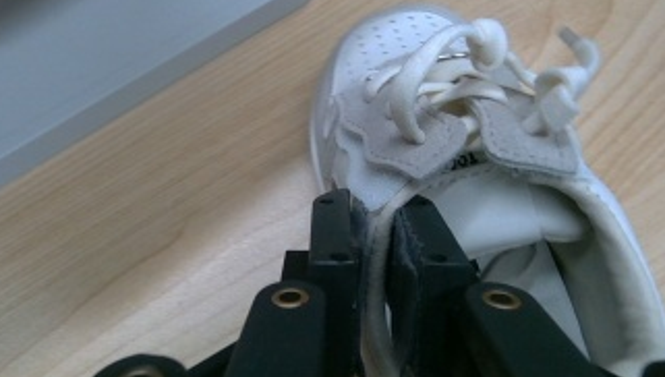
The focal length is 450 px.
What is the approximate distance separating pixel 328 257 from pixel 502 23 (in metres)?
0.17

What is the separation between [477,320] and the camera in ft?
0.22

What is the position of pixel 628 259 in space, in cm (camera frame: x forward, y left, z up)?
(9.5, -6.3, -1.5)

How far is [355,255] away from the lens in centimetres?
8.2

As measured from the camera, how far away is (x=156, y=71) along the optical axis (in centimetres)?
19.0

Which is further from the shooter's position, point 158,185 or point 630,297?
point 158,185

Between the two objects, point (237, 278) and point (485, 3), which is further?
point (485, 3)

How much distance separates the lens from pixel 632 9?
0.20 metres

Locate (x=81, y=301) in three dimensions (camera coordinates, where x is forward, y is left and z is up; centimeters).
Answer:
(15.9, 9.1, -4.1)

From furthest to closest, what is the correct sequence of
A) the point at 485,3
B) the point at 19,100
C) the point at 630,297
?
the point at 485,3 → the point at 19,100 → the point at 630,297

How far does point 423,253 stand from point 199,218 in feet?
0.37

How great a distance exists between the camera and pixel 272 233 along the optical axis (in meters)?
0.17

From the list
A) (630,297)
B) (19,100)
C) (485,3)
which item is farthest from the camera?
(485,3)

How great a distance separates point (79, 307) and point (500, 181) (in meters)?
0.15

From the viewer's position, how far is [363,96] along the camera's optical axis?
0.13m

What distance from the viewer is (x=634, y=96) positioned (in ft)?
0.60

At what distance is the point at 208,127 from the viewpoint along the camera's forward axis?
7.36 inches

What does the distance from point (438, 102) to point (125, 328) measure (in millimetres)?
128

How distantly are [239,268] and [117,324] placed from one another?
0.153 ft

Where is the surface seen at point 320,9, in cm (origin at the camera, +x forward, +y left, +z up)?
(21.1, 0.6, 8.3)

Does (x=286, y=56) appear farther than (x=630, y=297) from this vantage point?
Yes

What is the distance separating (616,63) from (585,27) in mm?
21

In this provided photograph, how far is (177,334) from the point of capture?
153 millimetres
